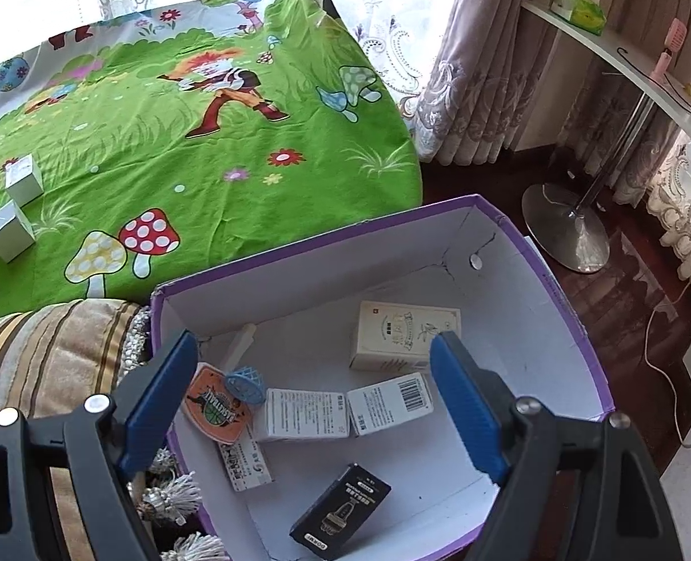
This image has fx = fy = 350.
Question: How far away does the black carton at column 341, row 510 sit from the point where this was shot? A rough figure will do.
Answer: 0.23m

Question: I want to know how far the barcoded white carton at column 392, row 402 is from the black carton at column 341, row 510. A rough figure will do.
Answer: 0.10m

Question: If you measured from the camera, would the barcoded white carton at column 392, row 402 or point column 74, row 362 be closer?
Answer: point column 74, row 362

